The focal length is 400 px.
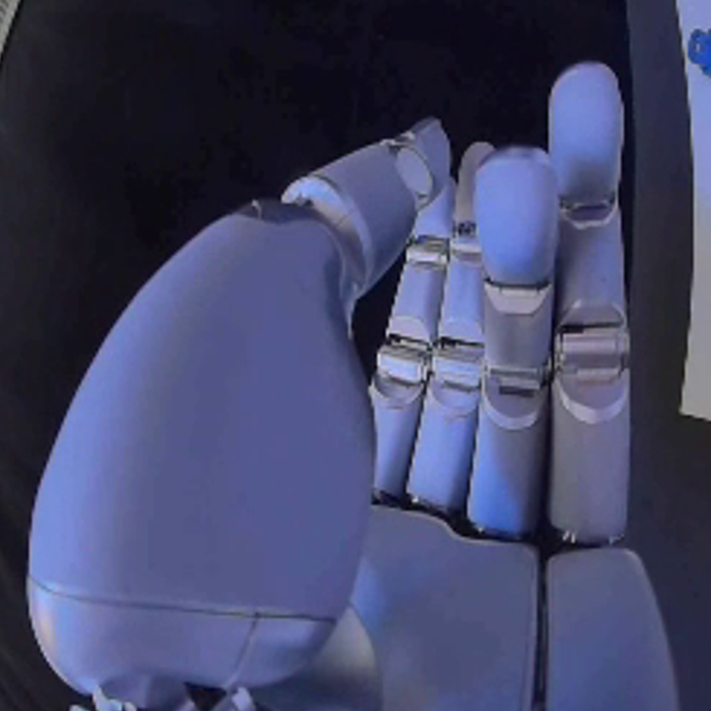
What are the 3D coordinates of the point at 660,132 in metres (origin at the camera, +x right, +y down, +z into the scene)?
(0.226, -0.119, 0.219)

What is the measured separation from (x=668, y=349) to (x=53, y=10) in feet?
4.751

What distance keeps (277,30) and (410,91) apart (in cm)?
28.0

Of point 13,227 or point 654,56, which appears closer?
point 654,56

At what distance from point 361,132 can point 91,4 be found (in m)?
0.844

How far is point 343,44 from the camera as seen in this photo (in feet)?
1.954

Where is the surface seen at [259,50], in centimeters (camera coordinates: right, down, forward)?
(-17.6, -44.9, 62.5)

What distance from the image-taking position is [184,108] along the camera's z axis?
0.655 m

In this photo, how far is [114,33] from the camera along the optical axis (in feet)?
2.285

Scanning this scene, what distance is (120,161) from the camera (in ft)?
2.247

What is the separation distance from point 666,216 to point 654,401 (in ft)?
0.335

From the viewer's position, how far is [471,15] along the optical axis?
1.812 feet

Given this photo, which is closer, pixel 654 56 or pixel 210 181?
pixel 654 56

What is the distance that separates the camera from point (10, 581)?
75.7 centimetres

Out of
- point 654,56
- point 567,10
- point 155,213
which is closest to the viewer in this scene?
point 654,56

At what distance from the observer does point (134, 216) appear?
0.678 m

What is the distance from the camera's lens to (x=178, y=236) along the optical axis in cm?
65.8

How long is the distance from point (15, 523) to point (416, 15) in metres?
1.276

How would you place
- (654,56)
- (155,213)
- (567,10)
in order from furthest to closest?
(155,213)
(567,10)
(654,56)

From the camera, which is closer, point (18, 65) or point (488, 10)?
point (488, 10)

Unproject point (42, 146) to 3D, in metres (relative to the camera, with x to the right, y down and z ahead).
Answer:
(-0.790, -0.393, 0.735)

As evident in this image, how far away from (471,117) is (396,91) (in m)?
0.128

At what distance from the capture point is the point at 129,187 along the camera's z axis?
0.680 meters
